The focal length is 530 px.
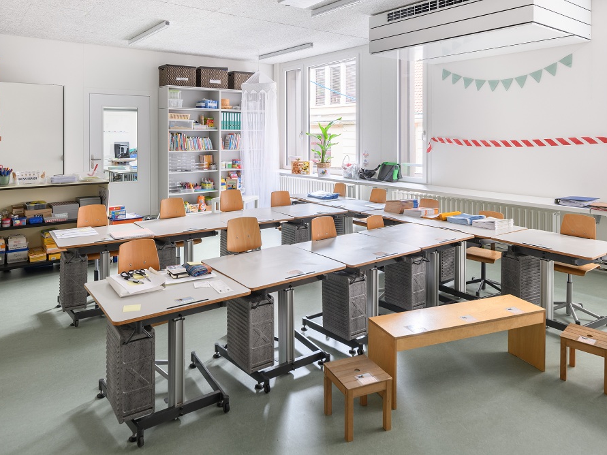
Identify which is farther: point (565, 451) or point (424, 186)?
point (424, 186)

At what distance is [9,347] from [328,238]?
9.44ft

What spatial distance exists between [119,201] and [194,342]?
569 centimetres

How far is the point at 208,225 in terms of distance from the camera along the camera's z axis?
5.60 meters

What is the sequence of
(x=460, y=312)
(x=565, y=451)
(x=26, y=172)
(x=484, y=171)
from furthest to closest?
(x=484, y=171)
(x=26, y=172)
(x=460, y=312)
(x=565, y=451)

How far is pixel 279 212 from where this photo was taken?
6.49 metres

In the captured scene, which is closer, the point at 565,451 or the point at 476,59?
the point at 565,451

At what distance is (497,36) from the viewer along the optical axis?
5455 mm

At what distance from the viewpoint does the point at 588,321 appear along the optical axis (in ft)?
15.7

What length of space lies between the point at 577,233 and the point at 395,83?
432 centimetres

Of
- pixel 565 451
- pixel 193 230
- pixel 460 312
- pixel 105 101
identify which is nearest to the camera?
pixel 565 451

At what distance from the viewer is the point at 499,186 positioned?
23.9 ft

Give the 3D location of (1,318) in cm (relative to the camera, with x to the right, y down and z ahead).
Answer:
(-284, 85, 493)

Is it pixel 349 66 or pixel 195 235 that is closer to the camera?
pixel 195 235

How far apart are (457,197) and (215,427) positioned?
17.0 ft

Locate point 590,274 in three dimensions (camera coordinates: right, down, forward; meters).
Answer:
(3.46, 0.56, 6.38)

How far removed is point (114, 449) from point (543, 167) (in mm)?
5953

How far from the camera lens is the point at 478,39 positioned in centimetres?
566

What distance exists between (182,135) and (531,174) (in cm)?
581

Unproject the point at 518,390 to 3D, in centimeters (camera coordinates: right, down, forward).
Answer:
(144, 110, 356)

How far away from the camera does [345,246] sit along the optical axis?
15.2 feet

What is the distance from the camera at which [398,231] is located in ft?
17.5

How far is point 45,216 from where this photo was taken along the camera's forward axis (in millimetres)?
6409
